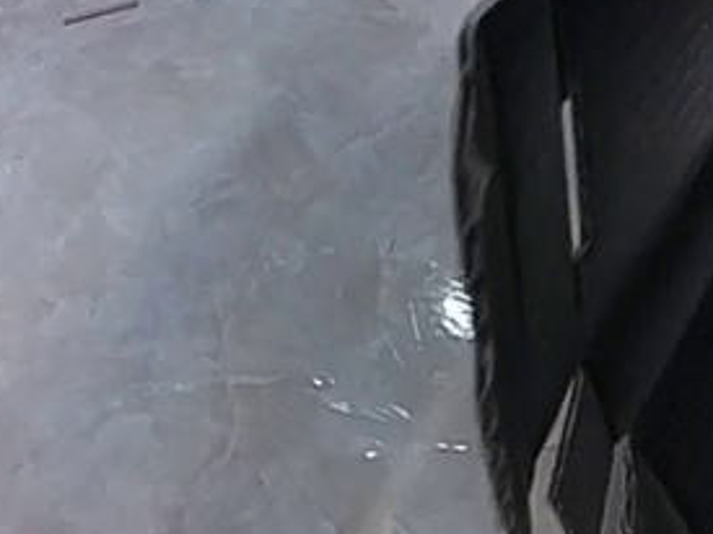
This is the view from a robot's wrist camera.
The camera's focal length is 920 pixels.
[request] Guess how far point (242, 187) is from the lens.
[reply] The camera is 13.4 in from point (242, 187).
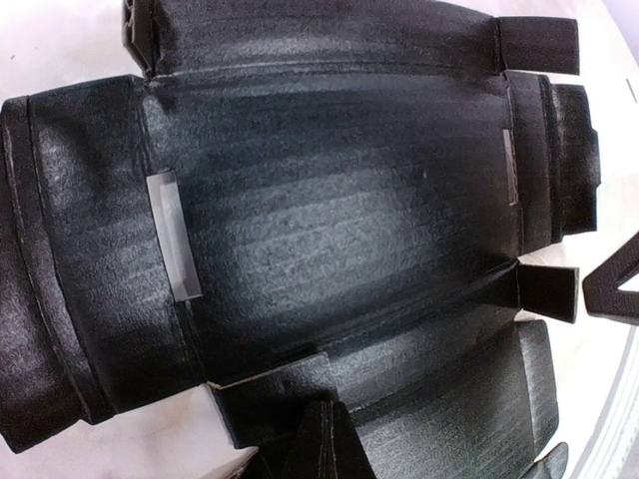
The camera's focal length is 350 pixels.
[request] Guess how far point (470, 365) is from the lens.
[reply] The camera is 4.8 in from point (470, 365).
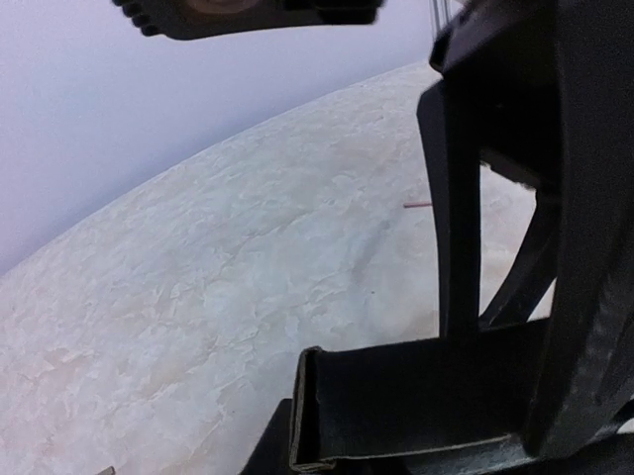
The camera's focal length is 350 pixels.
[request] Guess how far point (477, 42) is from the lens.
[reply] The camera is 2.4 in from point (477, 42).
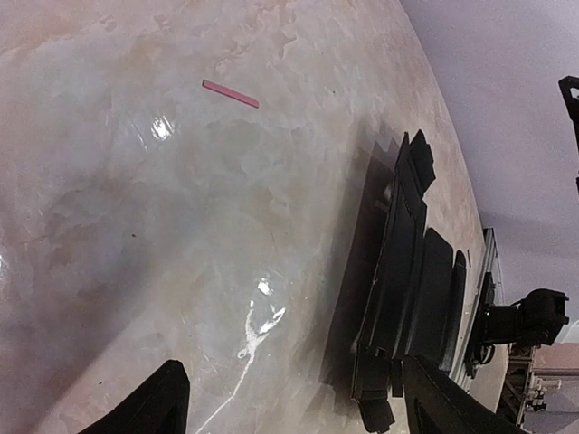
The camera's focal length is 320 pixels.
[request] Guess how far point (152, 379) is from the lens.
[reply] The camera is 3.1 in from point (152, 379).
